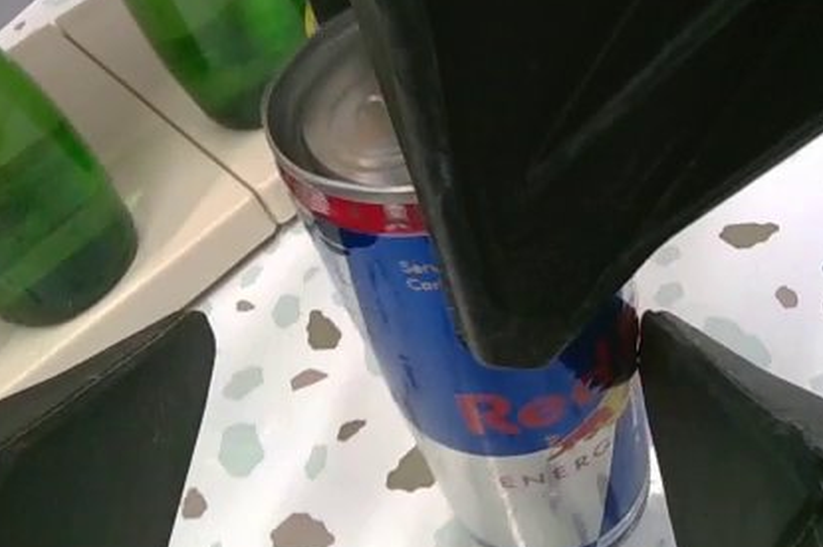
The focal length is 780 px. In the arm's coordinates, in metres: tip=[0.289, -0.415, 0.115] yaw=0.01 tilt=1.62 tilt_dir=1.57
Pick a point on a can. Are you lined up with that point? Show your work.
Can: pixel (536, 454)
Spot straight below the gripper: (424, 330)
Offset right in the image ≈ 0.017 m
Offset up in the image ≈ -0.020 m
Image right, in the arm's axes = (cos(yaw), sin(yaw)) = (cos(0.01), sin(0.01)) = (1.000, 0.010)
Image up, in the arm's axes = (-sin(yaw), cos(yaw)) = (-0.010, 1.000)
Move = offset right · image right + offset up · image up = 0.017 · (1.000, 0.010) + (-0.020) · (-0.010, 1.000) = (0.017, -0.020) m
Target = tip + move = (0.289, -0.415) + (0.017, -0.020) = (0.306, -0.435) m
Distance to move = √(0.017² + (-0.020)²) = 0.026 m
Lined up (within 0.02 m)? 0.026 ≥ 0.02, so no
